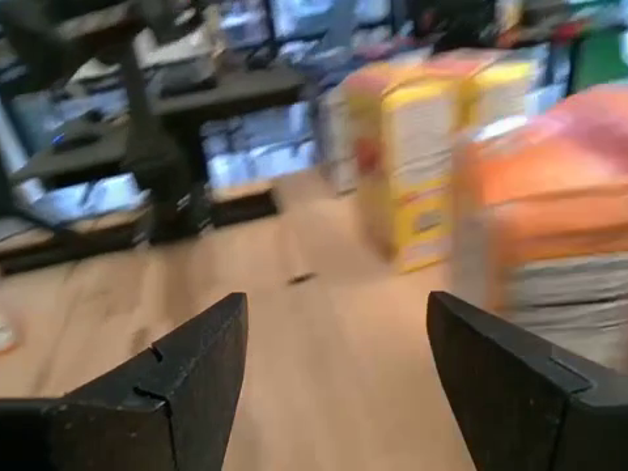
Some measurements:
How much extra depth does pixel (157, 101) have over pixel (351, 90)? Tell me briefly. It's 77.5 cm deeper.
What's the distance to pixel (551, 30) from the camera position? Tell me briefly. The camera is 246.4 cm from pixel (551, 30).
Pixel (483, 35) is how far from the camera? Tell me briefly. It's 219.2 cm away.
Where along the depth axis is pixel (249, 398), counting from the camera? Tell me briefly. Pixel (249, 398) sits about 40.2 cm away.
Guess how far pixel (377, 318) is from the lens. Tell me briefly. Approximately 25.9 cm.
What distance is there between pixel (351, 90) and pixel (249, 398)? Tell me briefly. About 29.2 cm.
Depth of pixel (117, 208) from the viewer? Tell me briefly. That's 84.5 cm.
